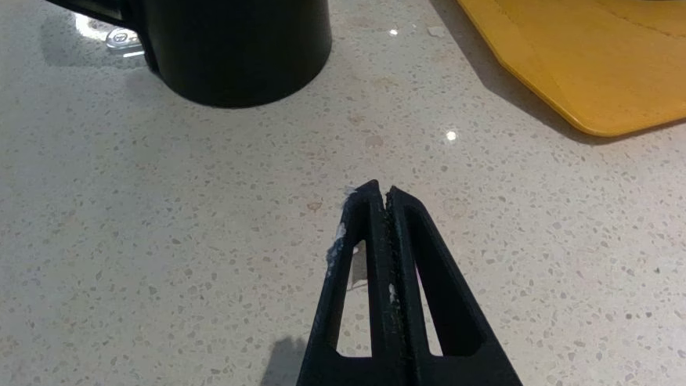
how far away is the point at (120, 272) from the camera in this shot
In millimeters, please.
293 millimeters
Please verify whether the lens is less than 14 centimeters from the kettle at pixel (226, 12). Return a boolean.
False
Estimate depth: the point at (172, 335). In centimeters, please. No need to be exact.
27 centimeters
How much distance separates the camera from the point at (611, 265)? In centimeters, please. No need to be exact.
29 centimeters
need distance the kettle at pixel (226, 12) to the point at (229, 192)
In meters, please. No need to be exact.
0.11 meters
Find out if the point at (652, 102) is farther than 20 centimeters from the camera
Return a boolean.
True
